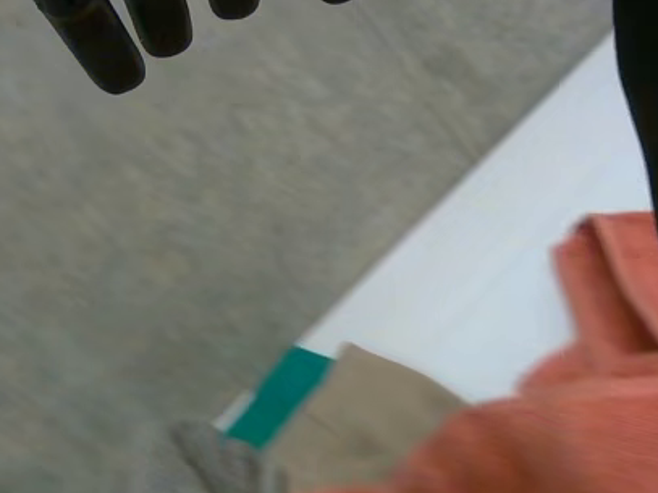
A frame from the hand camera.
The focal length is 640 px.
Taking 1000 mm as the threshold, is the spot at (312, 139) beyond it from the camera? Answer: no
Quick one: depth of the spot at (343, 385), in millimetres? Tell me briefly. Answer: Close to 501 mm.
What is the direct line distance between the spot at (417, 104) and the spot at (210, 23), in millimetres? Tell me briefly. Answer: Best guess: 215 mm.
